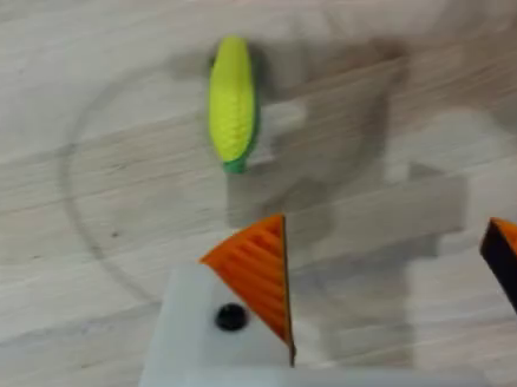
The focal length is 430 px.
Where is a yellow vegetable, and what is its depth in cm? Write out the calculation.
Pixel: (231, 99)
Opposite edges: (234, 35), (234, 172)
Span in pixels = 172 - 35 = 137 px
Physical span ≈ 9.2 cm
Depth = focal length × physical span / span in pixels = 430 × 9.2 / 137 = 28.9 cm
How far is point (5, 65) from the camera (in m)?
0.310
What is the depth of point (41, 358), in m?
0.370
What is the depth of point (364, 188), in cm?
33.3
